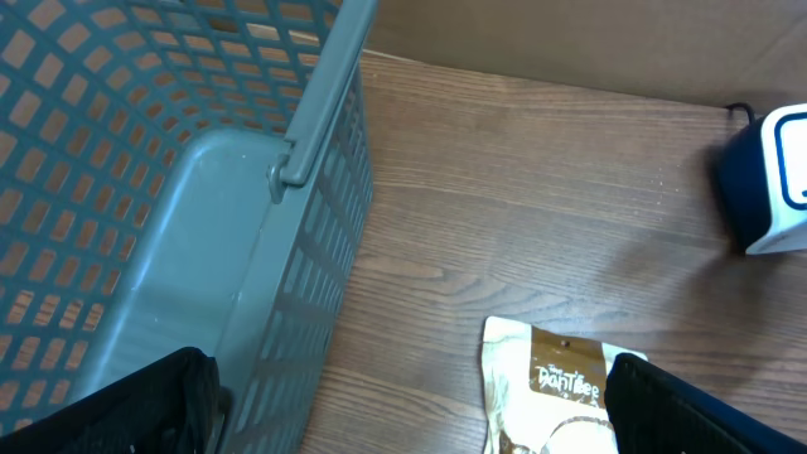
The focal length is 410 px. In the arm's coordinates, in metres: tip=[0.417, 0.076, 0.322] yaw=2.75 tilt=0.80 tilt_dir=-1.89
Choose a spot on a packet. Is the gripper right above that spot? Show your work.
Packet: pixel (545, 367)
Where the gripper would land: (427, 373)
Gap right in the picture ~ 0.106 m
Gap up in the picture ~ 0.005 m
Picture right, in the arm's axes = (cos(yaw), sin(yaw)) = (cos(2.75), sin(2.75)) = (-0.924, 0.382)
Picture up, in the arm's axes = (-sin(yaw), cos(yaw)) = (-0.382, -0.924)
Move = gap right * picture right + gap up * picture up = 0.106 * (-0.924, 0.382) + 0.005 * (-0.382, -0.924) = (-0.100, 0.036) m
Goal = tip + move = (0.417, 0.076) + (-0.100, 0.036) = (0.317, 0.112) m
Distance to move = sqrt((-0.100)**2 + 0.036**2) = 0.106 m
Lined up (within 0.02 m)? 0.106 >= 0.02, so no
